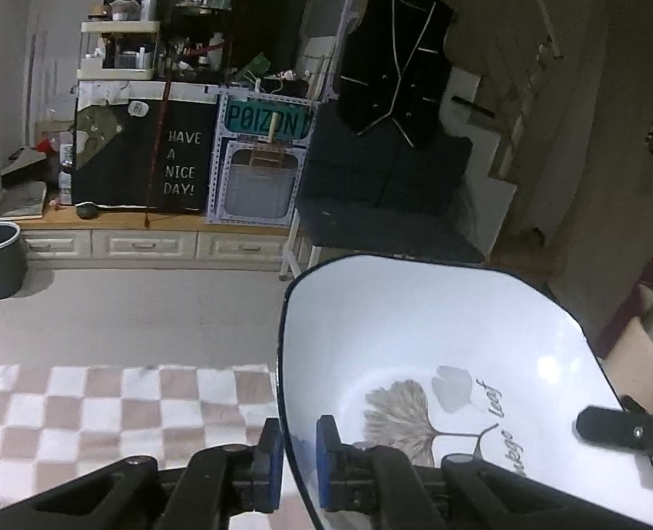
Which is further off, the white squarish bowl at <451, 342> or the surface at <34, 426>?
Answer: The surface at <34, 426>
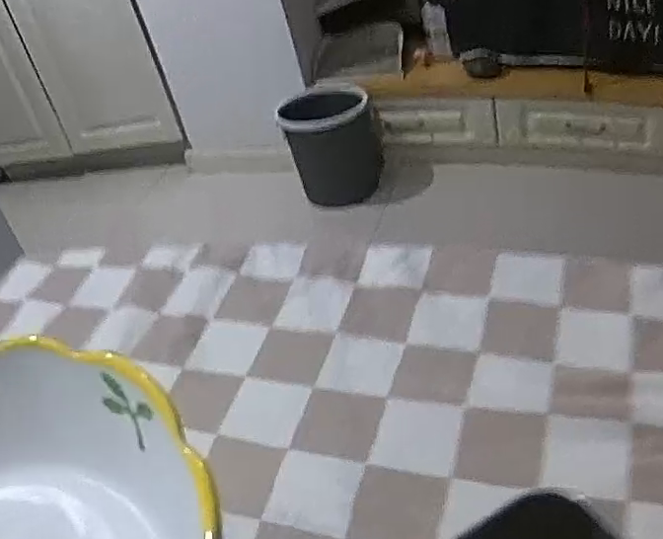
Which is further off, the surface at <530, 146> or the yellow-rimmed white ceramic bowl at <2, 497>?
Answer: The surface at <530, 146>
